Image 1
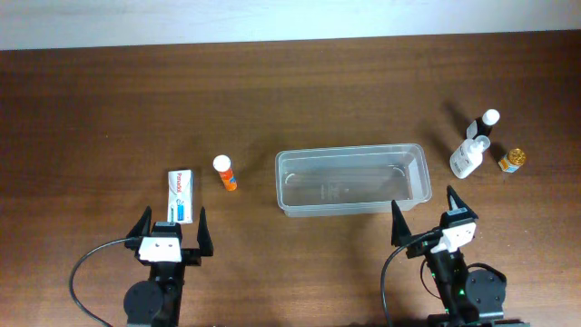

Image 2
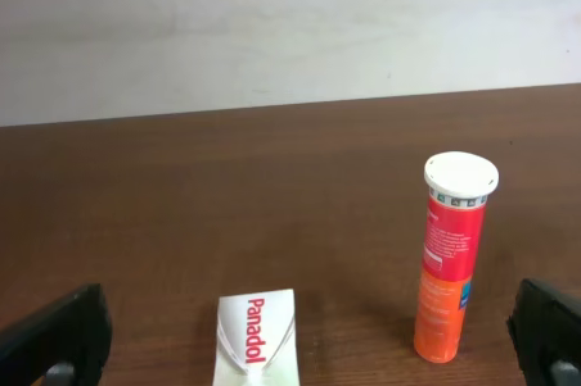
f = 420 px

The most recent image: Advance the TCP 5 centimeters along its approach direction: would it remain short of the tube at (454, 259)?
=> yep
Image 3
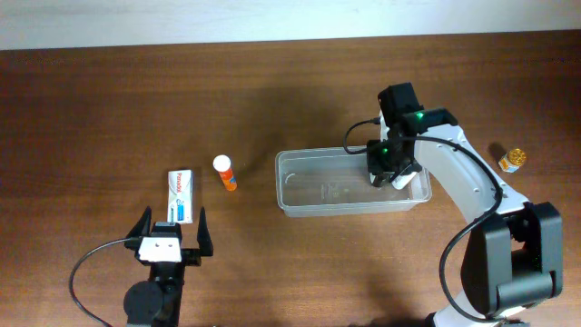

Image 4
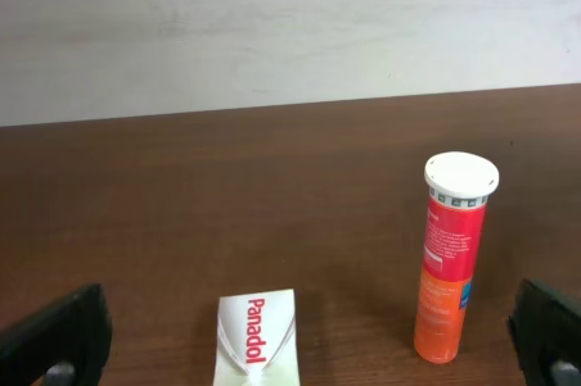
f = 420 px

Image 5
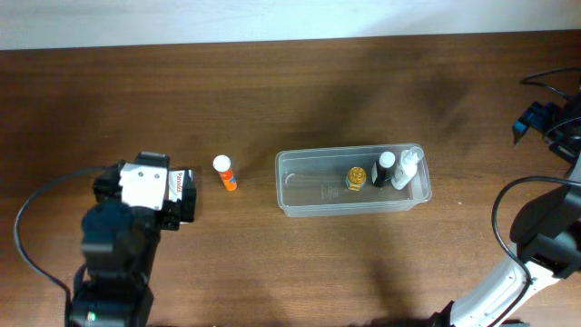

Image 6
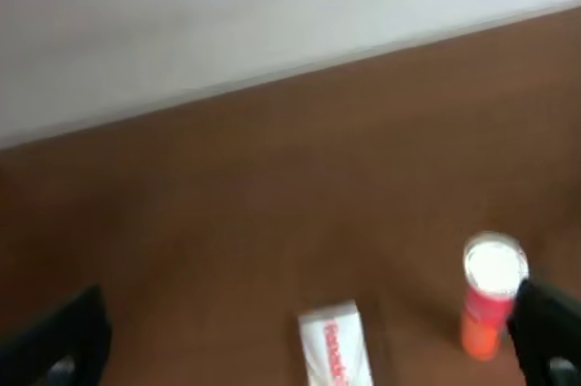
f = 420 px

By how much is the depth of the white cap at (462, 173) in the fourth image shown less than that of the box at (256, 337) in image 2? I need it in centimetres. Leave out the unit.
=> 4.7
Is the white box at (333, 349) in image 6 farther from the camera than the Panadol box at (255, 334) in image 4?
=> yep
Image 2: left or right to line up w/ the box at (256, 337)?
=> left
